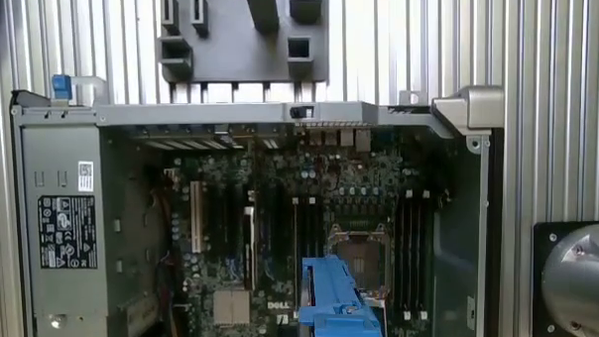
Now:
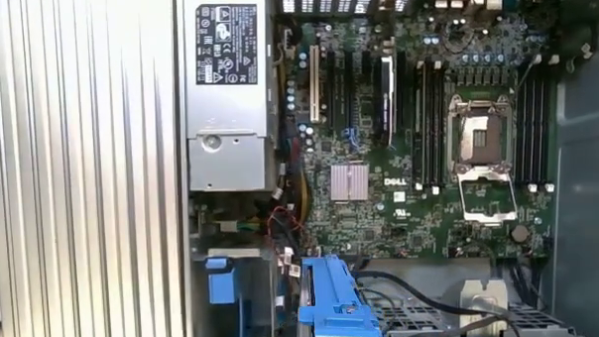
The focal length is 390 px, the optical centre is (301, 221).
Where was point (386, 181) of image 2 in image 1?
[269, 305]
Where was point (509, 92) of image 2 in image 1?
[387, 221]
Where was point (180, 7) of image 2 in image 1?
[23, 198]
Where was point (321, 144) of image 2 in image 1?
[207, 270]
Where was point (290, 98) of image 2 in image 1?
[174, 229]
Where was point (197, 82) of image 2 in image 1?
[42, 267]
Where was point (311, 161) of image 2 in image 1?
[198, 285]
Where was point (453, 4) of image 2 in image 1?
[327, 142]
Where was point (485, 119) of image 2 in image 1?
[363, 247]
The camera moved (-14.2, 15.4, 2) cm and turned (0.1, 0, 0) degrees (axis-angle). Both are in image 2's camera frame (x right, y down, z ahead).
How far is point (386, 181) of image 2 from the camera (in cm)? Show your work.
Match in image 1: (269, 305)
Lens distortion: small
Without the rotation = (269, 305) rotated by (-0.1, 0, 0) degrees = (269, 306)
Disparity in y = 306 - 181 = 125 px
Pixels from centre = 306 - 221 = 85 px
Depth = (focal length * move down - pixels from centre * move ahead) / disparity = (390 * 15.4 - 85 * 2) / 125 = (6006 - 170) / 125 = 5836 / 125 = 46.7 cm
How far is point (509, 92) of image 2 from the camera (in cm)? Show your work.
Match in image 1: (387, 221)
Lens distortion: small
Without the rotation = (387, 221) rotated by (-0.1, 0, 0) degrees = (387, 222)
Disparity in y = 222 - 92 = 130 px
Pixels from centre = 222 - 221 = 1 px
Depth = (focal length * move down - pixels from centre * move ahead) / disparity = (390 * 15.4 - 1 * 2) / 130 = (6006 - 2) / 130 = 6004 / 130 = 46.2 cm
